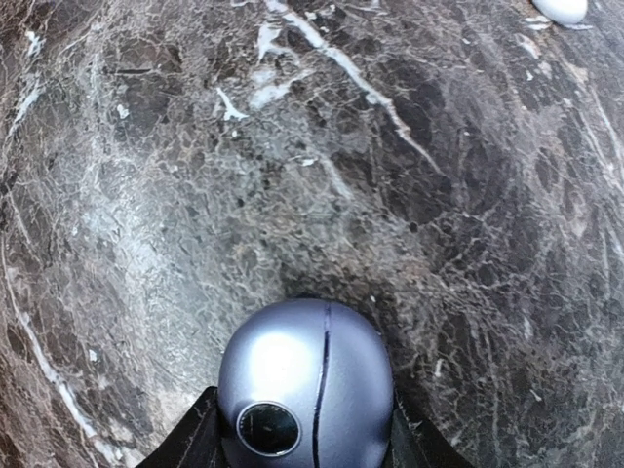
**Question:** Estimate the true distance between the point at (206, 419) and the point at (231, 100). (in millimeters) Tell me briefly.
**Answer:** The 3D distance between the point at (206, 419) and the point at (231, 100) comes to 106 mm.

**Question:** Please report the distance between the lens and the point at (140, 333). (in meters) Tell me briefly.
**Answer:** The distance from the camera to the point at (140, 333) is 0.104 m.

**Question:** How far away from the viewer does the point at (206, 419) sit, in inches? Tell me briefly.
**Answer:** The point at (206, 419) has a depth from the camera of 2.9 in.

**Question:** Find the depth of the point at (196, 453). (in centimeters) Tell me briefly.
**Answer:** From where the picture was taken, the point at (196, 453) is about 6.6 cm away.

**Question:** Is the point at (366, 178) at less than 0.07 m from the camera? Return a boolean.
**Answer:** False

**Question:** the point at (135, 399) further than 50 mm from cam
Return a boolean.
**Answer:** True

